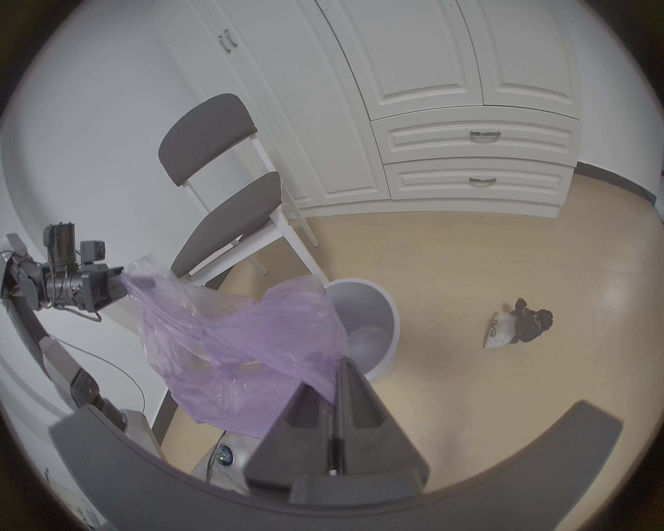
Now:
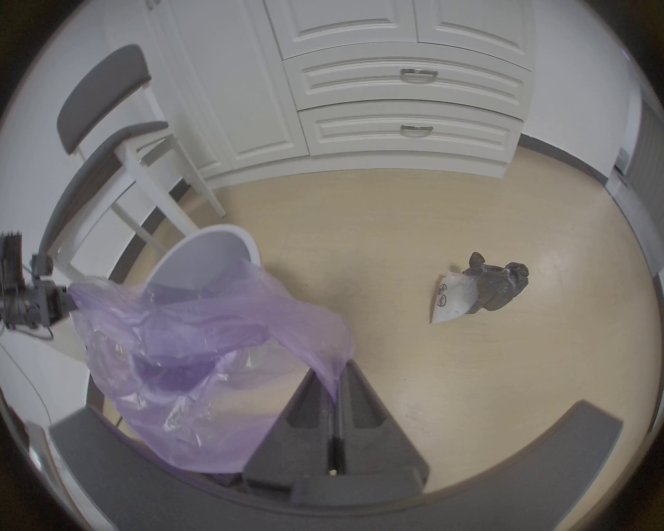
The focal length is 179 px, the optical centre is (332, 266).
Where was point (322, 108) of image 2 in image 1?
[404, 163]
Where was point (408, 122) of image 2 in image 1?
[475, 175]
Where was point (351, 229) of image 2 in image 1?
[429, 270]
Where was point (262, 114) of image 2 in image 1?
[352, 164]
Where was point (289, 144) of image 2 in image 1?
[374, 190]
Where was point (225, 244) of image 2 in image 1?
[359, 289]
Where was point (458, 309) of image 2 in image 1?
[503, 339]
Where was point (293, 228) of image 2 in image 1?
[381, 264]
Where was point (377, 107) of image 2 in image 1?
[450, 163]
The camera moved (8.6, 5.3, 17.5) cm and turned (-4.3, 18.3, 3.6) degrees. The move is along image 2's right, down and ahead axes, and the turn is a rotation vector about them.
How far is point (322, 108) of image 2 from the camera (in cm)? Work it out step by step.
Match in image 1: (404, 163)
Lens distortion: too large to triangulate
Depth by eye ≈ 47.8 cm
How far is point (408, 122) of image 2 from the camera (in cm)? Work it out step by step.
Match in image 1: (475, 175)
Lens distortion: too large to triangulate
Depth by eye ≈ 46.4 cm
